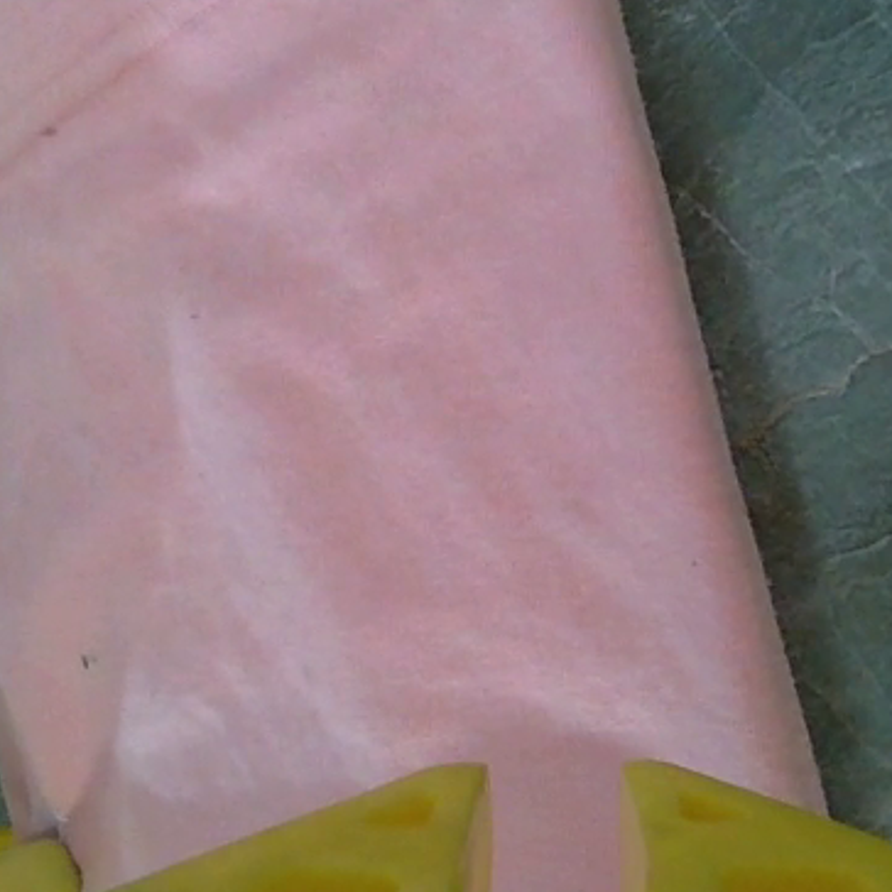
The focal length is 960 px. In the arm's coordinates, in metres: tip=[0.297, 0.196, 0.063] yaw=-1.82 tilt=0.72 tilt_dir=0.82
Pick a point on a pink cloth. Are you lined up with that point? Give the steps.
Pink cloth: at (251, 202)
Where the gripper would land if it went straight down: (743, 681)
Error right in the picture ~ -0.089 m
Error up in the picture ~ 0.067 m
Picture right, in the arm's axes = (cos(yaw), sin(yaw)) = (cos(-1.82), sin(-1.82)) = (-0.247, -0.969)
Picture up, in the arm's axes = (-sin(yaw), cos(yaw)) = (0.969, -0.247)
Move = error right * picture right + error up * picture up = -0.089 * (-0.247, -0.969) + 0.067 * (0.969, -0.247) = (0.087, 0.070) m
Target = tip + move = (0.297, 0.196) + (0.087, 0.070) = (0.384, 0.266) m
Distance to move = sqrt(0.087**2 + 0.070**2) = 0.112 m
Lined up (within 0.02 m)? 0.112 >= 0.02, so no
